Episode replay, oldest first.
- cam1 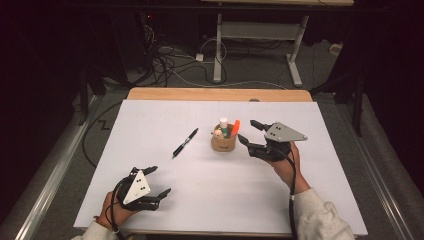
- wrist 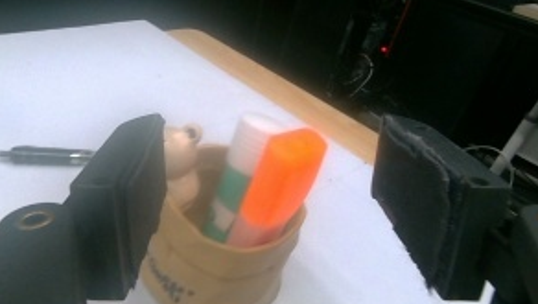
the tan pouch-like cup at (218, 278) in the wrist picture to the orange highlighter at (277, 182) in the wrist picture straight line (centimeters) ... 5.8
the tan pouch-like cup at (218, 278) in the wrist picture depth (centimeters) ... 17.8
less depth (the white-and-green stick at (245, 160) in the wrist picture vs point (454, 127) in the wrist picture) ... white-and-green stick at (245, 160) in the wrist picture
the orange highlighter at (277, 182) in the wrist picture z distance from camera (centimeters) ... 15.1
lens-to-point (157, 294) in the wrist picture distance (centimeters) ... 21.0
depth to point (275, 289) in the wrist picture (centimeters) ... 22.0
